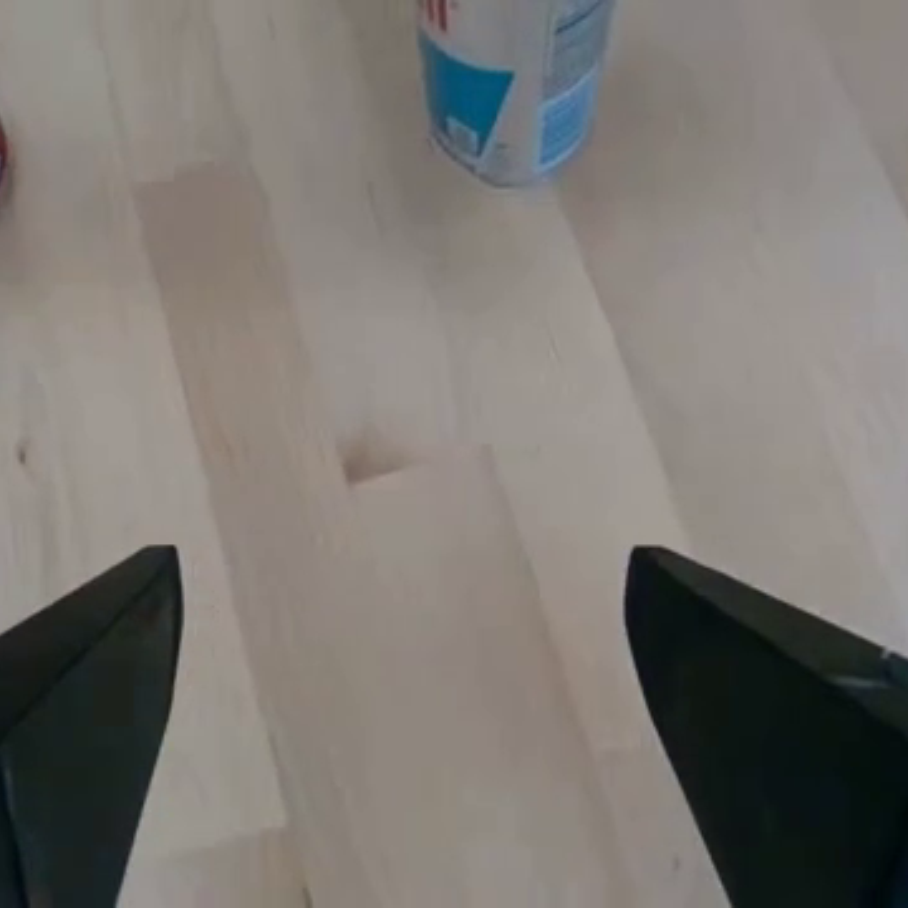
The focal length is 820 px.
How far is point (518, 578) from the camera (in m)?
0.252
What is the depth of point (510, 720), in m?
0.246
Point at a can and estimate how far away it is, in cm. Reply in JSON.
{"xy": [513, 51], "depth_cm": 20.8}
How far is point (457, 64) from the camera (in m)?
0.219
